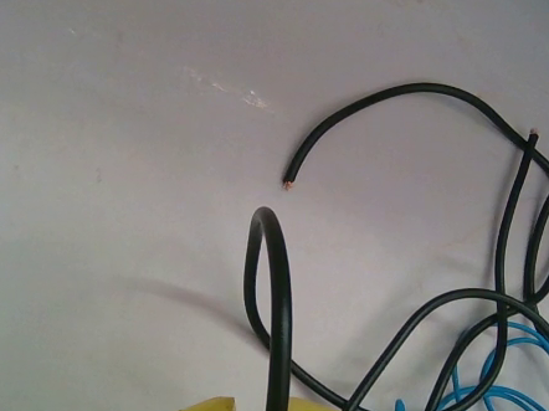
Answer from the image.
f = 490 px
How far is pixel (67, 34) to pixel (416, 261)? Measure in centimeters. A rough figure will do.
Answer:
13 cm
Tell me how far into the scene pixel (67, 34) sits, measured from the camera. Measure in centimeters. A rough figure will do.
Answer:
13 cm
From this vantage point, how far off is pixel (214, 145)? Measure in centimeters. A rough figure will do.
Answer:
14 cm
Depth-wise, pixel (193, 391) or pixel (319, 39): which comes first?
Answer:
Pixel (193, 391)
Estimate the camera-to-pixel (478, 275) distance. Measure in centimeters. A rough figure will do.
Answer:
18 cm
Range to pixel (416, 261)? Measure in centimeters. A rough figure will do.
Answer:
17 cm
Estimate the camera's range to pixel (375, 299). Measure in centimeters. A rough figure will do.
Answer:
16 cm
